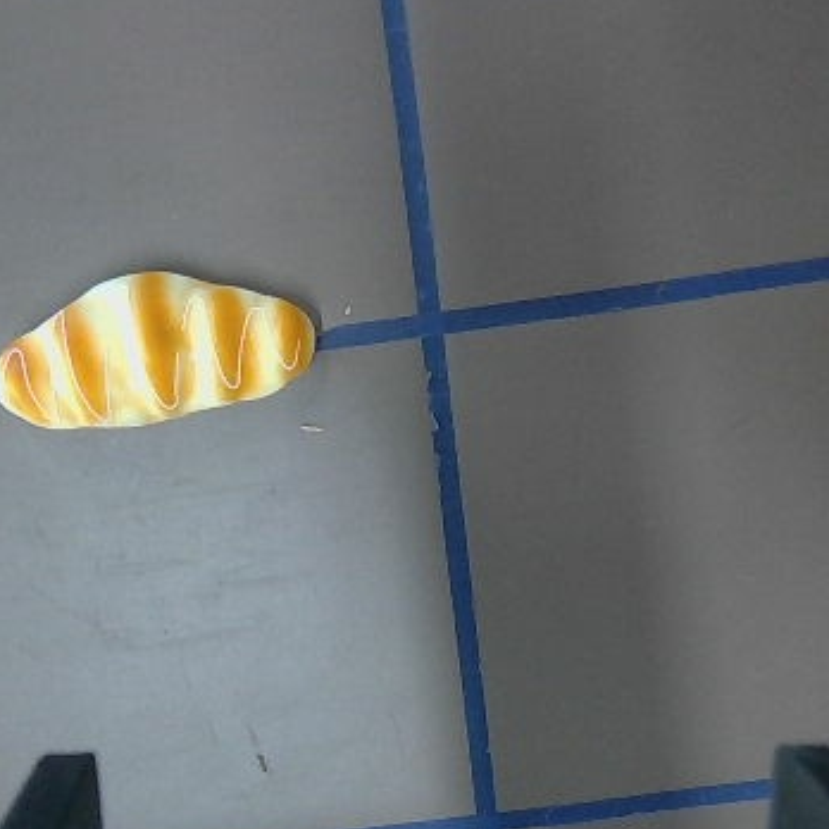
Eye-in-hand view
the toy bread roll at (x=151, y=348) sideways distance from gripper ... left 10.1 centimeters
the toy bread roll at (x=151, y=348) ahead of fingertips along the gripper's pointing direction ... 30.6 centimeters
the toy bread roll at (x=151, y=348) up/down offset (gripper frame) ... up 3.8 centimeters
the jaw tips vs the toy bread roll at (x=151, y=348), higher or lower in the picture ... lower
